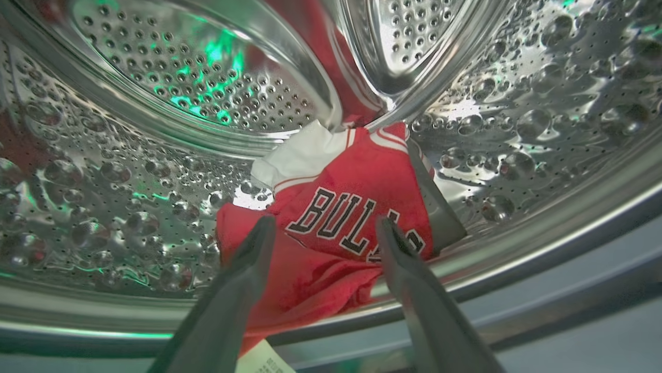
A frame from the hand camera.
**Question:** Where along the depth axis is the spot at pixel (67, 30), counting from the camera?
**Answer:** Roughly 9.2 in.

